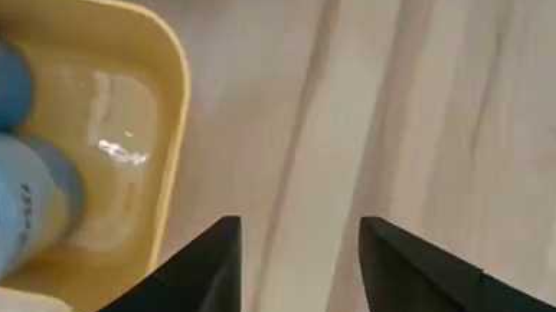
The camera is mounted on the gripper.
1. ok so point [484, 304] and point [486, 250], which one is further away from the camera in this shot
point [486, 250]
2. Please report the distance between the lens and point [223, 271]. Roughly is fine.
approx. 8 cm
3. Quick one: depth of point [51, 45]? Roughly is fine.
approx. 26 cm
